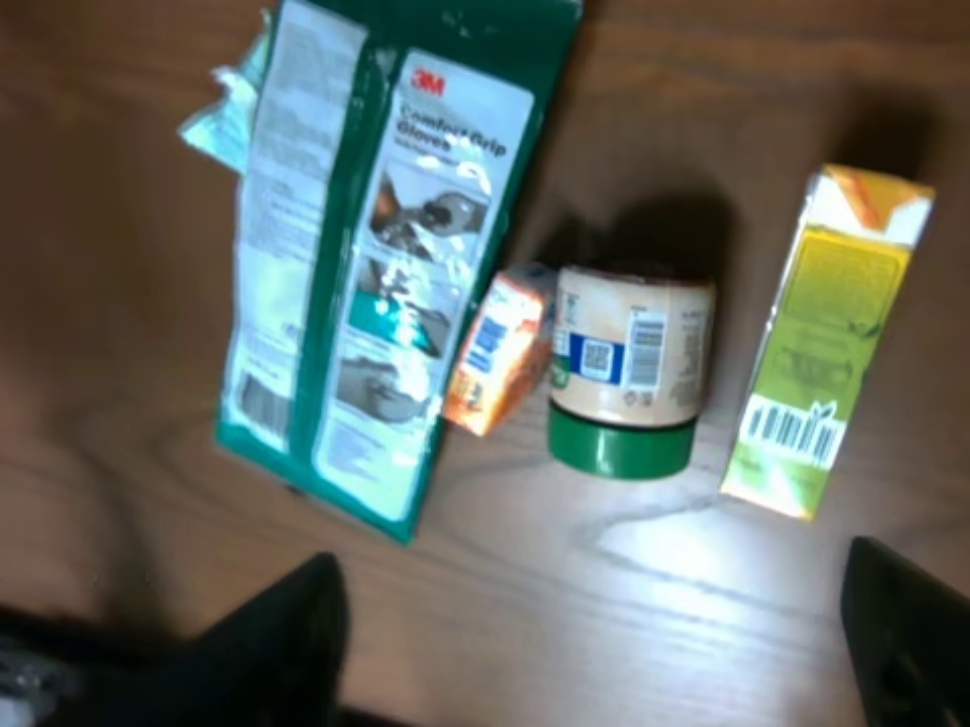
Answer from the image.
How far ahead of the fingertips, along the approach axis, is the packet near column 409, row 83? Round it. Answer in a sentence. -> To be level with the packet near column 409, row 83, the gripper must still advance 24 cm.
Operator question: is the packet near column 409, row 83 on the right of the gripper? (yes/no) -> no
